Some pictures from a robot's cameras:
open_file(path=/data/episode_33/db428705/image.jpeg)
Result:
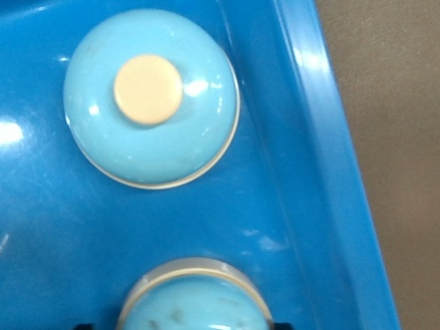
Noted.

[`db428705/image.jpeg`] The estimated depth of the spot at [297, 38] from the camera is 13.2cm.
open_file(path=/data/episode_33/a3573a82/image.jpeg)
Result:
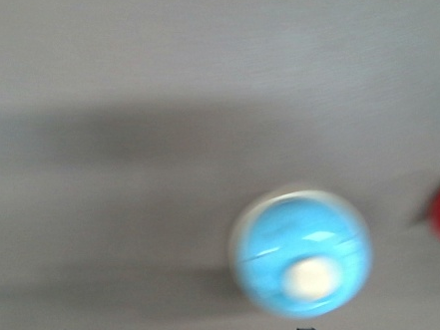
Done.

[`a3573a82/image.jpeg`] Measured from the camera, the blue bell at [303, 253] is 16.7cm away.
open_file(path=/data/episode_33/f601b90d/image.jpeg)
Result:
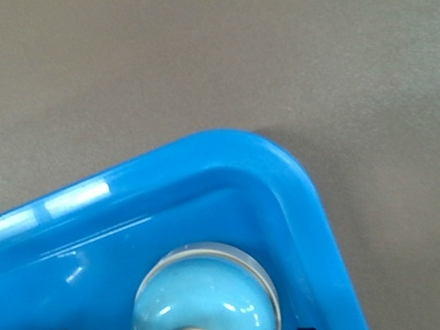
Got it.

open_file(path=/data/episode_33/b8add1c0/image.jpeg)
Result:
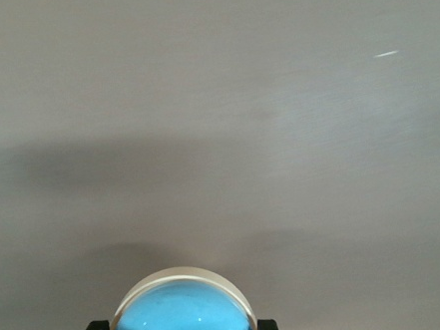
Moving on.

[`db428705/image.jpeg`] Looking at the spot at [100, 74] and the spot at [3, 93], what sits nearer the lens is the spot at [100, 74].
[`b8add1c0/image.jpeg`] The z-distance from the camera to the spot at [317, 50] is 23.5cm.
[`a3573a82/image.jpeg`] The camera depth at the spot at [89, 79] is 19.1cm.
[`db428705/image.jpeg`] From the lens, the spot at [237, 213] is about 16.1cm away.
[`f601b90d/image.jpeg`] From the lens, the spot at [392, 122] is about 16.6cm away.
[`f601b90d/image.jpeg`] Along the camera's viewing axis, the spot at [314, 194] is 14.0cm out.
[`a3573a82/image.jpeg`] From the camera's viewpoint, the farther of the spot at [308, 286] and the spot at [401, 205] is the spot at [401, 205].
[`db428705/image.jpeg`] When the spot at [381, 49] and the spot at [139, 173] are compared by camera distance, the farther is the spot at [381, 49].
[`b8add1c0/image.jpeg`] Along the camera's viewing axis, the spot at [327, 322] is 24.2cm out.
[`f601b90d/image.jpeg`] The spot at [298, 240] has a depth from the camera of 14.2cm.
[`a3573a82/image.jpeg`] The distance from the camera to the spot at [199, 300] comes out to 20.9cm.
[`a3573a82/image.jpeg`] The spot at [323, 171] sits 19.6cm from the camera.
